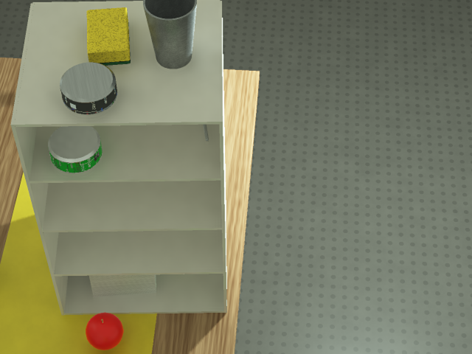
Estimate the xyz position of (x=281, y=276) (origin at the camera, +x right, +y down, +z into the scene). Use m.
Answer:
(0.129, 0.283, 2.877)

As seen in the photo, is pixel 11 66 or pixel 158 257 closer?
pixel 158 257

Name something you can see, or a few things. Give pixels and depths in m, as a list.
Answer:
- can (88, 88): 1.531 m
- sponge (108, 36): 1.604 m

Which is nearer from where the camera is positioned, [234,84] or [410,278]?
[234,84]

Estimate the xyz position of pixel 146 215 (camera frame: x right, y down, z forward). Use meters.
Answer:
(-0.156, 0.067, 1.765)

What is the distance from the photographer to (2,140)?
2.25 metres

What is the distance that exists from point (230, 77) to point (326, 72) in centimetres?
107.3

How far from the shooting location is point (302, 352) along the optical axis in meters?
2.73

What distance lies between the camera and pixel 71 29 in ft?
5.46

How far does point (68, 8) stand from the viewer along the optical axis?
5.559 feet

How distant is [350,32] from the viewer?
350.4 centimetres

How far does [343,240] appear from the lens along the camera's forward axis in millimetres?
2956

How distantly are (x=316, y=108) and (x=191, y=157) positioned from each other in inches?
65.31

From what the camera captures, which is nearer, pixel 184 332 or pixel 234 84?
pixel 184 332

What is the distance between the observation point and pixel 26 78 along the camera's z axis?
159.3 cm

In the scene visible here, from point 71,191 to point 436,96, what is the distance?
5.935ft

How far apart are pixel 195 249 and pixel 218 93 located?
0.41 metres

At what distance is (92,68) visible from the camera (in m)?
1.56
